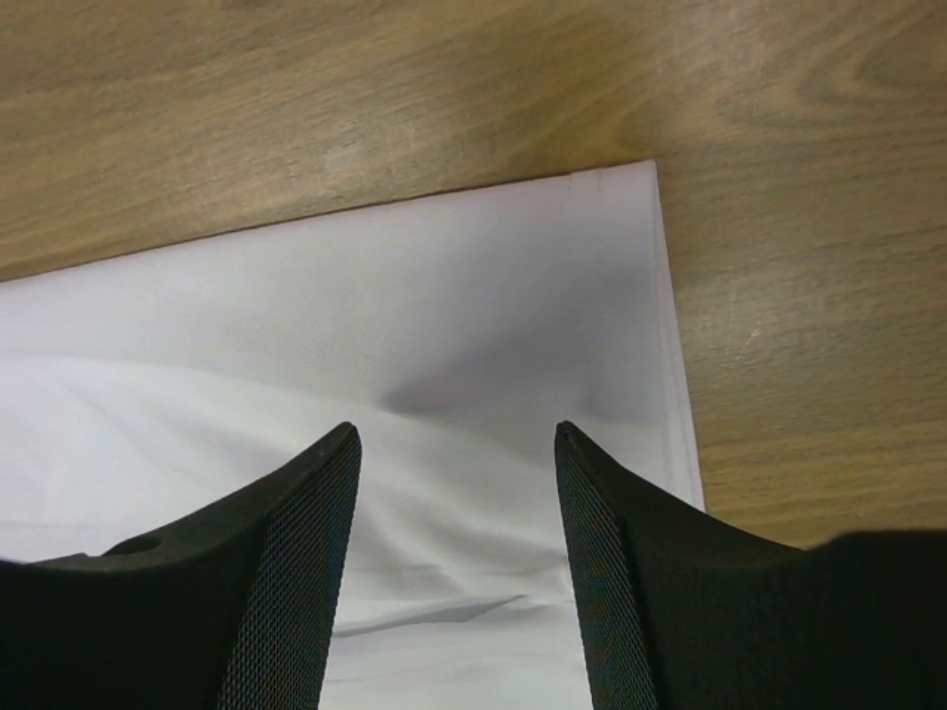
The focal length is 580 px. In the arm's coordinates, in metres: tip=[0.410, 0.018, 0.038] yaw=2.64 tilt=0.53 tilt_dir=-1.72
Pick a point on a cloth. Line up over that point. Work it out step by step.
Cloth: pixel (370, 296)
Spot straight below the gripper: (471, 397)
Error right in the picture ≈ -0.029 m
Error up in the picture ≈ 0.030 m
Picture right, in the arm's axes = (cos(yaw), sin(yaw)) = (cos(2.64), sin(2.64)) = (-0.877, 0.481)
Picture up, in the arm's axes = (-sin(yaw), cos(yaw)) = (-0.481, -0.877)
Move = error right · picture right + error up · picture up = -0.029 · (-0.877, 0.481) + 0.030 · (-0.481, -0.877) = (0.011, -0.040) m
Target = tip + move = (0.410, 0.018) + (0.011, -0.040) = (0.421, -0.022) m
Distance to move = √(0.011² + (-0.040)²) = 0.041 m
Lined up before the move (within 0.02 m)? 0.041 ≥ 0.02, so no
